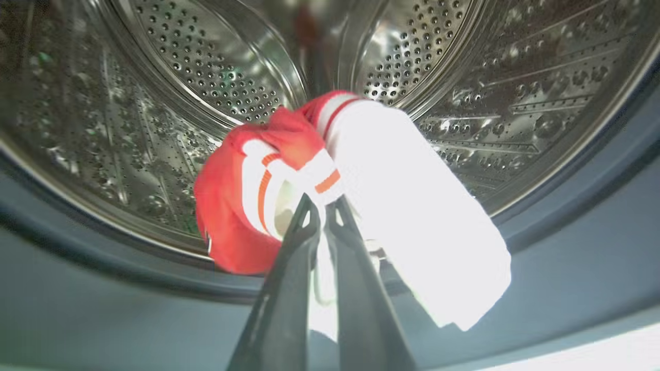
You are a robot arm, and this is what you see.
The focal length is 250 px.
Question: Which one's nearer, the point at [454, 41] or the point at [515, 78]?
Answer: point at [515, 78]

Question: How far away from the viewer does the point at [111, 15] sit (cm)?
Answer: 31.5

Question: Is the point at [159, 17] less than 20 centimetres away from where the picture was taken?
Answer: nope

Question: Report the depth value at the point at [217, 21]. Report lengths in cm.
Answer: 36.1

